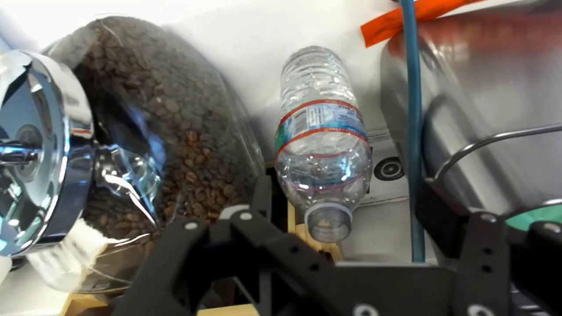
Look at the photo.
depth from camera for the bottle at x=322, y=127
Approximately 0.217 m.
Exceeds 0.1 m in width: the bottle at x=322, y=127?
No.
